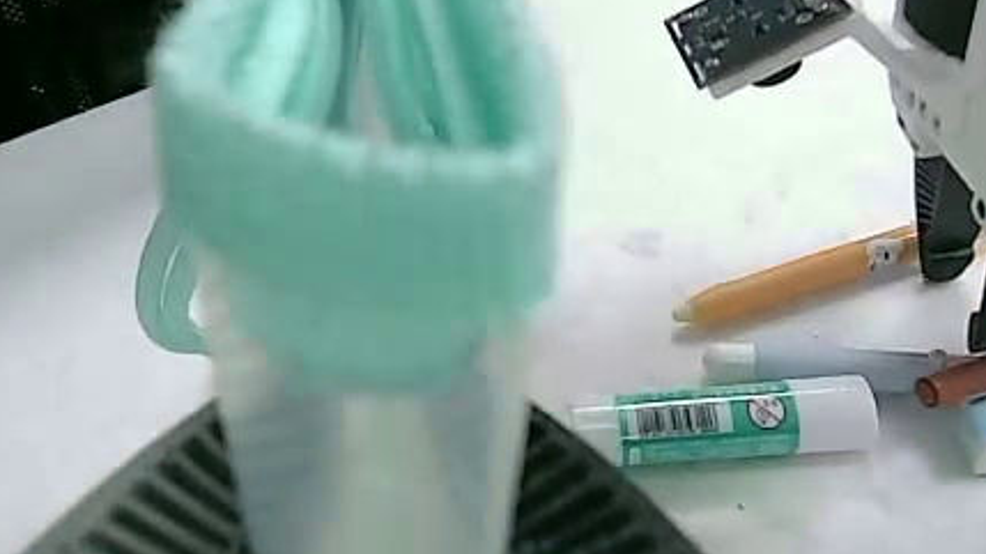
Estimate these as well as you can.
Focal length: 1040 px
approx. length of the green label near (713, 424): 47mm
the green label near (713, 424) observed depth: 279mm
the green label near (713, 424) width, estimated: 17mm
